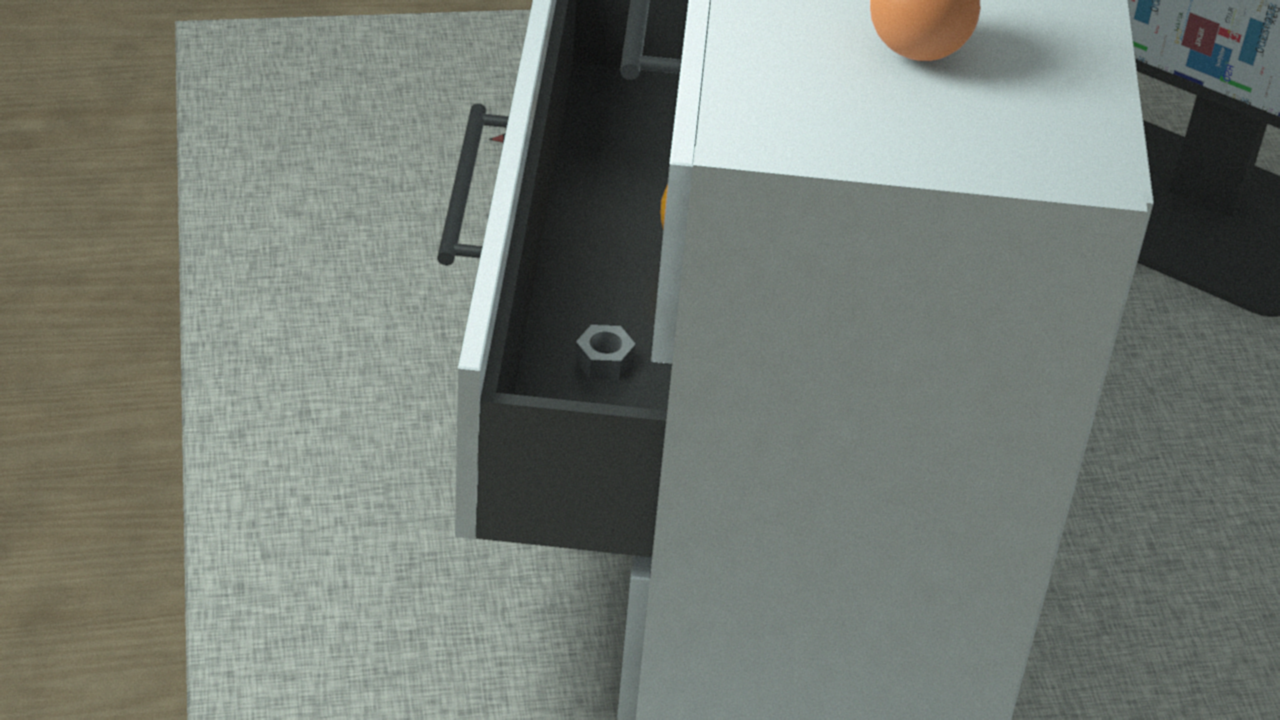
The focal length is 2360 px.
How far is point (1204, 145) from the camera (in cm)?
188.3
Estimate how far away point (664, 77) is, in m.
1.720
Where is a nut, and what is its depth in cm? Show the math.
Position in the image: (607, 343)
Edges: (576, 350), (633, 354)
Apparent span = √((633 − 576)² + (354 − 350)²) = 57 px
Physical span ≈ 3.6 cm
Depth = focal length × physical span / apparent span = 2360 × 3.6 / 57 = 149.1 cm
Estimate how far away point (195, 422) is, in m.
1.671
